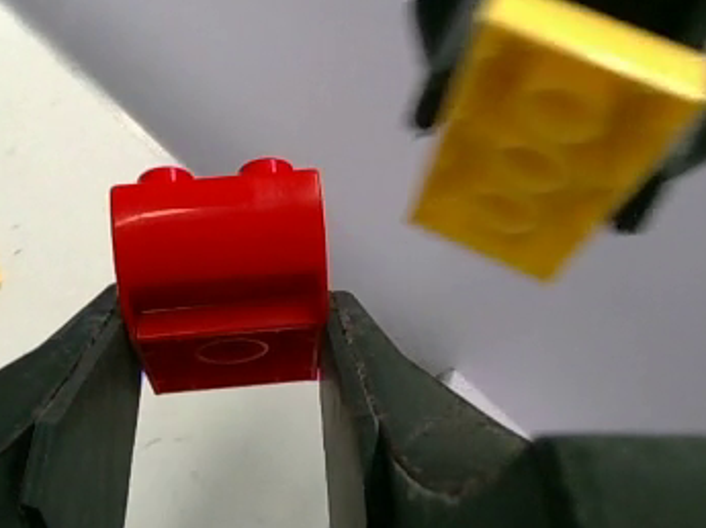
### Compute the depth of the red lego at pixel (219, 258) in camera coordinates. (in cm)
12 cm

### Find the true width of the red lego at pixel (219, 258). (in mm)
32 mm

